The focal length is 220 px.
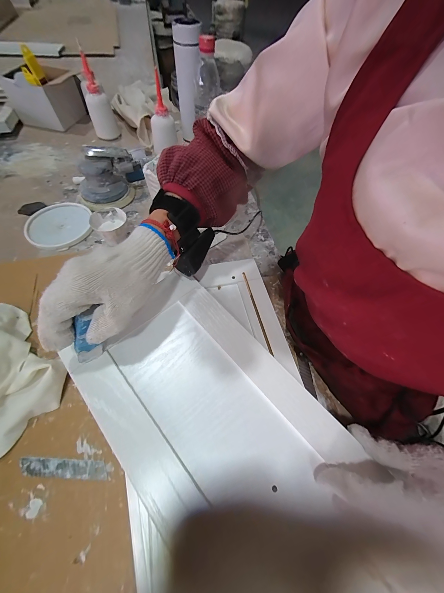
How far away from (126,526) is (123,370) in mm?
157

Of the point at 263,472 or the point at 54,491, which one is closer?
the point at 263,472

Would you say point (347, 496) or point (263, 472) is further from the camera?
point (263, 472)

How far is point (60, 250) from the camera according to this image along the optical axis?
0.42 m

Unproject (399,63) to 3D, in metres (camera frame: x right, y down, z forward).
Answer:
(0.103, -0.135, 0.130)

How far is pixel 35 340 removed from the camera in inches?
12.95

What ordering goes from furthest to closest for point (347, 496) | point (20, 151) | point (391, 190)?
1. point (20, 151)
2. point (347, 496)
3. point (391, 190)

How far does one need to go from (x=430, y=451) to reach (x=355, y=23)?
1.047ft

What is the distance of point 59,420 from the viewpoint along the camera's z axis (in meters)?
0.28

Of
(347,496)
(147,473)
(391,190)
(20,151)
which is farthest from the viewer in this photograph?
(20,151)

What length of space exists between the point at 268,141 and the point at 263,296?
0.18 m

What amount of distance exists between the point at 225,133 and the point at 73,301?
0.23 m

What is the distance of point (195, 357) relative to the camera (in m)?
0.26

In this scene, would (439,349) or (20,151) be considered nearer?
(439,349)

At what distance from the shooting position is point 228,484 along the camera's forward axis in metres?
0.20

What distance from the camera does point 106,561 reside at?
8.65 inches

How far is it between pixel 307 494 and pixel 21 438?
0.32 m

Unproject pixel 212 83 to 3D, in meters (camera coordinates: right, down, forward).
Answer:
(-0.020, -0.447, 0.472)

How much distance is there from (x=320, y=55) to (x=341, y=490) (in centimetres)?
34.7

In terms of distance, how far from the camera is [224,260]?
1.413ft

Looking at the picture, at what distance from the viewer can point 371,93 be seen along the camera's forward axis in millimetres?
144

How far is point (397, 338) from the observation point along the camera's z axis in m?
0.16

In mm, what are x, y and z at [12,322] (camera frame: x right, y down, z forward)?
(-305, 38, 326)
